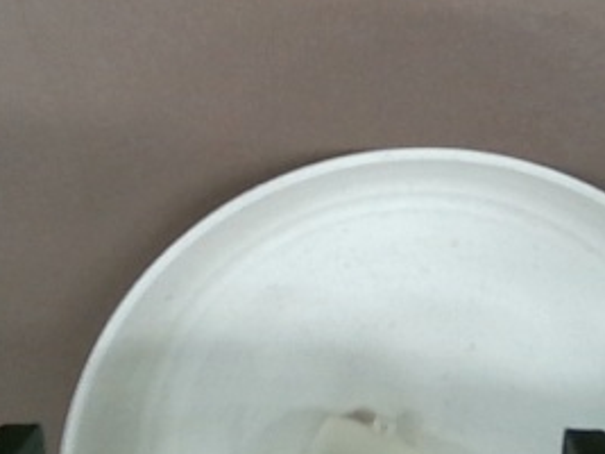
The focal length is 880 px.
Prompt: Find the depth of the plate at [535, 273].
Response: around 0.256 m

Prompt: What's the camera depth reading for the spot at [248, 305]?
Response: around 0.259 m

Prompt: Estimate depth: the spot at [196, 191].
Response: around 0.261 m

